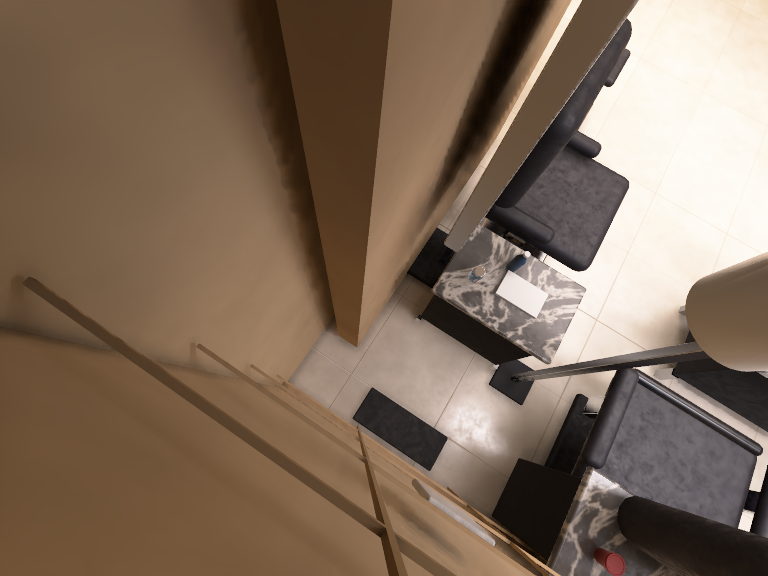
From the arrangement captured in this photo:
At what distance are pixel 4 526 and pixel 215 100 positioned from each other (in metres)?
0.53

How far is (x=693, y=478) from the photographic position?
180.5 cm

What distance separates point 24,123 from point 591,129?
3.56m

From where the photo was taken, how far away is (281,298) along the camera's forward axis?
132.9cm

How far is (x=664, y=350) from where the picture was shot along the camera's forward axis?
124.5cm

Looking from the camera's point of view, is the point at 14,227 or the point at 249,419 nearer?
the point at 14,227

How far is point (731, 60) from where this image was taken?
3.44m

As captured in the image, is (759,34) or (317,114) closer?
(317,114)

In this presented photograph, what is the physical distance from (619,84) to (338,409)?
347.2 cm

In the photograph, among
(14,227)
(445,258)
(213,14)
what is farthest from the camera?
(445,258)

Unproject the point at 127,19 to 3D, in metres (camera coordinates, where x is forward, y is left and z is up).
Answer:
(0.388, 0.260, 0.272)

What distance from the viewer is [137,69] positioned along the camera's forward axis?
42.6 cm

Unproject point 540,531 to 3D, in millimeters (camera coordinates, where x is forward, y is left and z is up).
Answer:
(1689, -689, -1073)

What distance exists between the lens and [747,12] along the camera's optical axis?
3638mm

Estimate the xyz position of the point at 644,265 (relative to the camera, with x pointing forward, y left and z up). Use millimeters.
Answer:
(2767, -1880, 162)

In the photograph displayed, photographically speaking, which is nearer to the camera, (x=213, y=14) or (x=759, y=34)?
(x=213, y=14)

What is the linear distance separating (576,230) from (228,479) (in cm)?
214.6

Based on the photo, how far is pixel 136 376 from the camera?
615 millimetres

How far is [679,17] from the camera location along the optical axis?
3543mm

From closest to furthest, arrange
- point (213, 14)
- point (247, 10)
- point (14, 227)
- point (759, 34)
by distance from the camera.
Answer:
point (14, 227), point (213, 14), point (247, 10), point (759, 34)

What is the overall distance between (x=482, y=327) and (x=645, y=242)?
174.6 cm

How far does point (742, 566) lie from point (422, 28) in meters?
1.50

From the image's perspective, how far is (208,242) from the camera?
74.1 centimetres
